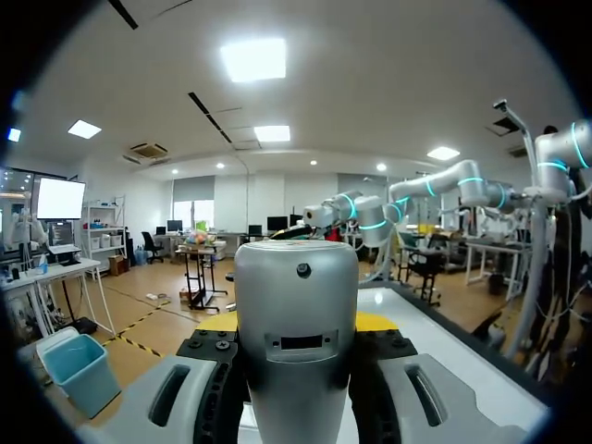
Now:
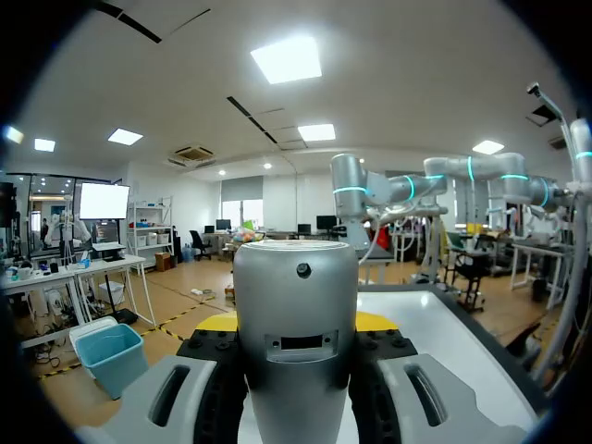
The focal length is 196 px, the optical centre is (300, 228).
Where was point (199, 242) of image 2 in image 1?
[151, 244]
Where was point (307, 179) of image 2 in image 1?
[258, 180]
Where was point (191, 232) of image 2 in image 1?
[144, 234]
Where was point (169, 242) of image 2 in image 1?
[122, 244]
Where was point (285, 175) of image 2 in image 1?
[237, 175]
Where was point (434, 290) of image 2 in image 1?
[394, 288]
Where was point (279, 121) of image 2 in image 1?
[236, 121]
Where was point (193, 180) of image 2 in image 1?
[146, 179]
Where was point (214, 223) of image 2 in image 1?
[165, 224]
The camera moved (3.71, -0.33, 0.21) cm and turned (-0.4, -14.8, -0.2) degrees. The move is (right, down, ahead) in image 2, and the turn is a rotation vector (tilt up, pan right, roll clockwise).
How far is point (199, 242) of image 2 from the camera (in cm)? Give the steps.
In image 1: (151, 244)
Lens distortion: too large to triangulate
Estimated depth: about 477.4 cm
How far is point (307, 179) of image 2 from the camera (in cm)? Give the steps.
In image 1: (258, 180)
Lens distortion: small
Corrected for the turn = (258, 180) rotated by (0.4, 14.8, 0.2) degrees = (309, 180)
Shift in x = 309 - 307 = 2 px, too small to triangulate
Estimated depth: about 502.8 cm
